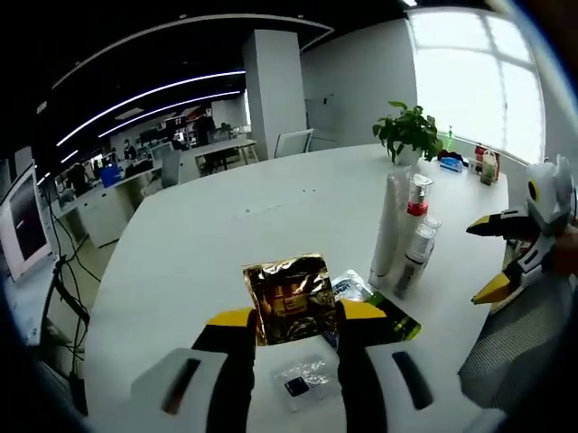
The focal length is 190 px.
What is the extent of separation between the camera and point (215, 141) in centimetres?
320.0

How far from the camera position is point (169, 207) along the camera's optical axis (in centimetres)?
65.7

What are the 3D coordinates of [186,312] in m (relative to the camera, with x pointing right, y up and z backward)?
(-0.177, -0.161, -0.252)

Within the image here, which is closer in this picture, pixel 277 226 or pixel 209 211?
pixel 277 226

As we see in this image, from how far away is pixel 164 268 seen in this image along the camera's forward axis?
34.8 centimetres

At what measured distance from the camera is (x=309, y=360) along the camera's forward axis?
185mm

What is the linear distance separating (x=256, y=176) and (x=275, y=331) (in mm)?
805

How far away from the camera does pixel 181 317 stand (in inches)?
9.48

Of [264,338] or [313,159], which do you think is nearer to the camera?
[264,338]

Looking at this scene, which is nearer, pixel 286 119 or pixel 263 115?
pixel 263 115

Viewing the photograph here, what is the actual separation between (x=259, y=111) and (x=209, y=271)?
2.761 meters

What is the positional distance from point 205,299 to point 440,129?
261.8 centimetres

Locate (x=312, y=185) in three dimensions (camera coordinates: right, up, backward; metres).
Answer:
(0.074, 0.112, -0.681)

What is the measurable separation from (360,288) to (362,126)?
9.575 feet

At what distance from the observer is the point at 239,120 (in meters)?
4.787

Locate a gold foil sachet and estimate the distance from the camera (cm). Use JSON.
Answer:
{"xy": [289, 297], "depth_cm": 11.9}

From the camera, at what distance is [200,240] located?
0.437 m

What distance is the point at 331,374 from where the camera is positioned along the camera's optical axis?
0.534 ft
